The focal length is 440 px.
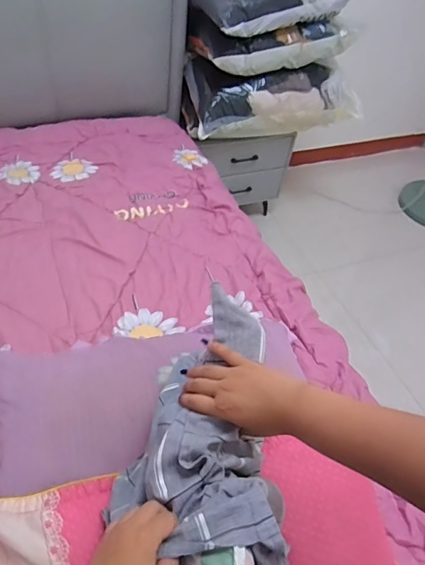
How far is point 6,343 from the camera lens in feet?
3.15

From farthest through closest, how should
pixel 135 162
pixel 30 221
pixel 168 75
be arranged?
pixel 168 75 > pixel 135 162 > pixel 30 221

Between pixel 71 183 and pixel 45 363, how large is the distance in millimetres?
761

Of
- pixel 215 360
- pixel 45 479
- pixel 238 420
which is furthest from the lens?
pixel 45 479

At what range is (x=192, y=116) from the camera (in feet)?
5.60

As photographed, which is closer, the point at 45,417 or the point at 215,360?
the point at 215,360

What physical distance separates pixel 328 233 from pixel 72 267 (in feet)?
4.93

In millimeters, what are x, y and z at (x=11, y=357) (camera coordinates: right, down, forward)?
(-404, 150, 840)

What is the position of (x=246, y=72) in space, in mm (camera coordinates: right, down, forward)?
(109, -725, 1624)

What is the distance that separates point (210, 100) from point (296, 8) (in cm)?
38.2

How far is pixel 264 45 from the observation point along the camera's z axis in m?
1.59

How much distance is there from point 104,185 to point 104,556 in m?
1.21

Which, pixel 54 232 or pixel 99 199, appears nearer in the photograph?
pixel 54 232

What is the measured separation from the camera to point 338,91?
183.3cm

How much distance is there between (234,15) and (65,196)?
0.77 meters

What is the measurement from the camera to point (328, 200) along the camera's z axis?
7.306ft

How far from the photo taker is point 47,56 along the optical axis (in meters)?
1.55

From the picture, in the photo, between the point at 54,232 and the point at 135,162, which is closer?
the point at 54,232

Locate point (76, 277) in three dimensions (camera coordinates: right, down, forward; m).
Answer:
(-0.359, -0.012, 1.135)

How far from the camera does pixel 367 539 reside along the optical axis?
65.8 cm

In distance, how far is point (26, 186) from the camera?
53.62 inches

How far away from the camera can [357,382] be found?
1.00 metres

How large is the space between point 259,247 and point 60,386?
0.71 meters
